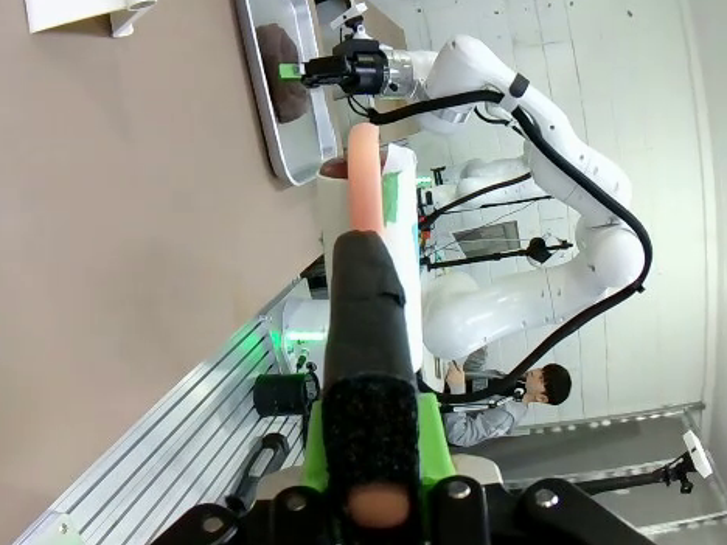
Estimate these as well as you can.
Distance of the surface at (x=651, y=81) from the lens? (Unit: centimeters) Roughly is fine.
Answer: approximately 339 centimeters
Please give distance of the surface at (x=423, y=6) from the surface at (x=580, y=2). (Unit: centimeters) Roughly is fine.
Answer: approximately 109 centimeters
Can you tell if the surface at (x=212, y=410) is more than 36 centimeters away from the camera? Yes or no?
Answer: yes
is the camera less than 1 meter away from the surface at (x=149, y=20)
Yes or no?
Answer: yes
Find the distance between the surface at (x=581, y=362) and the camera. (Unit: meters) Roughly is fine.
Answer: approximately 4.20 meters
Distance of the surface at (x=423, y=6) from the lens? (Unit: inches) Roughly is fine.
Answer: approximately 141 inches
